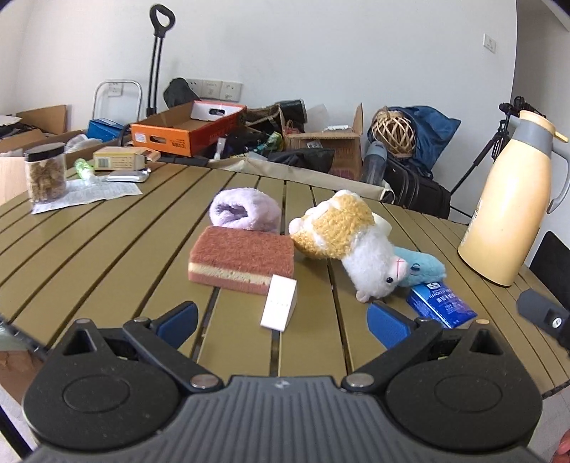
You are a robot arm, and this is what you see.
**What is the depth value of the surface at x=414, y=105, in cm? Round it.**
Looks like 100 centimetres.

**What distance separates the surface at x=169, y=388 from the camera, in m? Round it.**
It's about 0.05 metres away.

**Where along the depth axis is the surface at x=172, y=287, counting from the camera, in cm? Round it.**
24 centimetres from the camera.

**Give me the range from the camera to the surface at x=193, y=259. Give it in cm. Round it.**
Somewhere near 24 centimetres.

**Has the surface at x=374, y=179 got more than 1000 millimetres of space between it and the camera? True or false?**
false

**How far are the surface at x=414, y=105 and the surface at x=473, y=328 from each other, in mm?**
Around 1243 millimetres, point to point.

